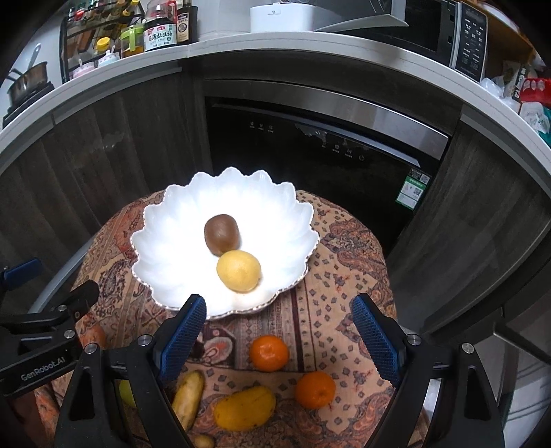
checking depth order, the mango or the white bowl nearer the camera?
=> the mango
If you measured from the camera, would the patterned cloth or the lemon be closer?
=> the lemon
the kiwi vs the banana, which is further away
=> the kiwi
